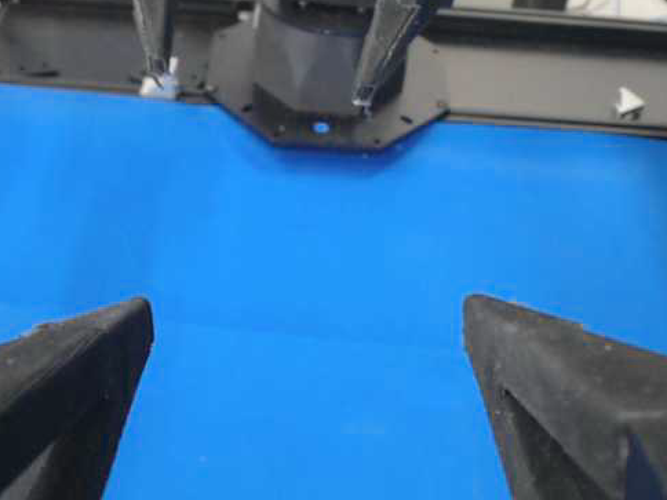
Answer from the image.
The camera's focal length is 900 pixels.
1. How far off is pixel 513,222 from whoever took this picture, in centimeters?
66.3 cm
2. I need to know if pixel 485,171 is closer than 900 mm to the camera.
yes
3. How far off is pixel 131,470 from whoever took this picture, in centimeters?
50.3 cm
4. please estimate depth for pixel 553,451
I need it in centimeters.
12.8 cm
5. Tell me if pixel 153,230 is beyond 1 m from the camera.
no
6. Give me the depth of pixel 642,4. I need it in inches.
80.2 in
